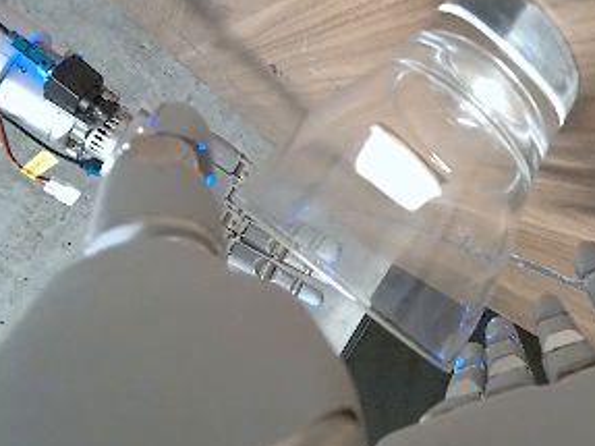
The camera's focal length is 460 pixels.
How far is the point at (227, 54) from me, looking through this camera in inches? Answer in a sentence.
The point at (227, 54) appears at a camera distance of 22.7 inches.
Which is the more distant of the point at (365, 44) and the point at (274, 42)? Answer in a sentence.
Checking the point at (365, 44) against the point at (274, 42), the farther from the camera turns out to be the point at (274, 42).
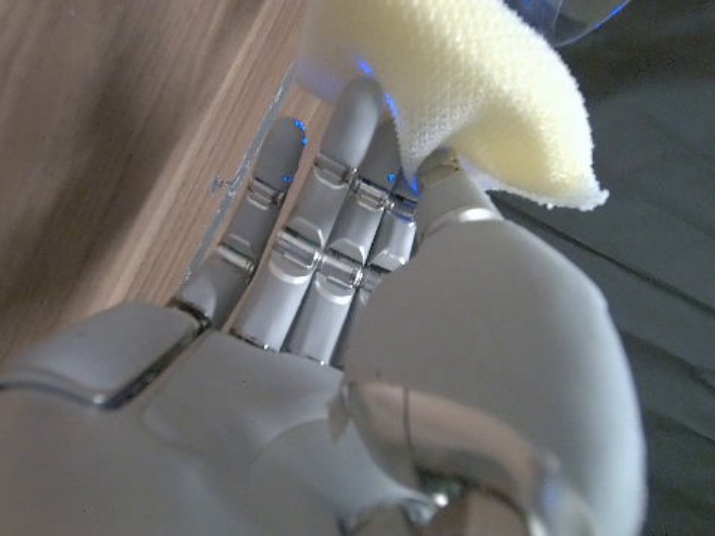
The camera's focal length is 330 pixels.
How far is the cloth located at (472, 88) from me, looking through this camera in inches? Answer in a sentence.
The cloth located at (472, 88) appears at a camera distance of 3.8 inches.
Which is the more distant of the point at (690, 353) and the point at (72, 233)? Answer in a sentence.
Checking the point at (690, 353) against the point at (72, 233), the farther from the camera turns out to be the point at (690, 353).
